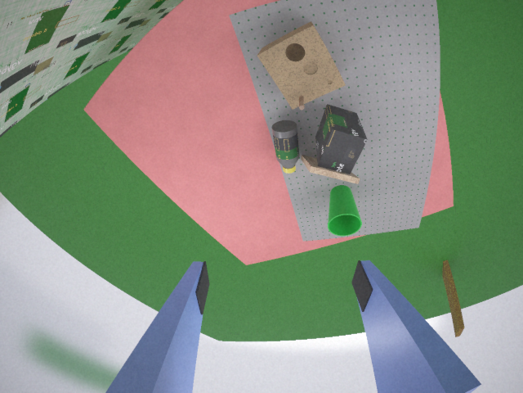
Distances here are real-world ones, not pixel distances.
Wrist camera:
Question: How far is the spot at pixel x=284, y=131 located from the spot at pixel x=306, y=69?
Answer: 14.1 cm

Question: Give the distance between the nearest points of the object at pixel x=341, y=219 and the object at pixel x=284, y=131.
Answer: 12.3 cm

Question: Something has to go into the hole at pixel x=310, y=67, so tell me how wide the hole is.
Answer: 2.4 cm

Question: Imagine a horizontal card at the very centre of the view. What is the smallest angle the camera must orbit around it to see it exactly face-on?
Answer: 45°

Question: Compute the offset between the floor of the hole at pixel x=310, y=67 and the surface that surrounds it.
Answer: 0.5 cm

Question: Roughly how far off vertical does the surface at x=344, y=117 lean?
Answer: 0°

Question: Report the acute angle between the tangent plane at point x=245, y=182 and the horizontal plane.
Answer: 0°

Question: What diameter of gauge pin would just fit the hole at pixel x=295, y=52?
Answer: 3.2 cm

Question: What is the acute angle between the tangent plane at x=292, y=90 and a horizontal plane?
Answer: 0°

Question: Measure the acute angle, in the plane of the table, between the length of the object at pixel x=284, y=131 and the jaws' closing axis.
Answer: 80°

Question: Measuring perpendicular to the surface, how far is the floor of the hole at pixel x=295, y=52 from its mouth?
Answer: 3.0 cm

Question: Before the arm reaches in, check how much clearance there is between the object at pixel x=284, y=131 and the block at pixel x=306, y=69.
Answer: 5.6 cm

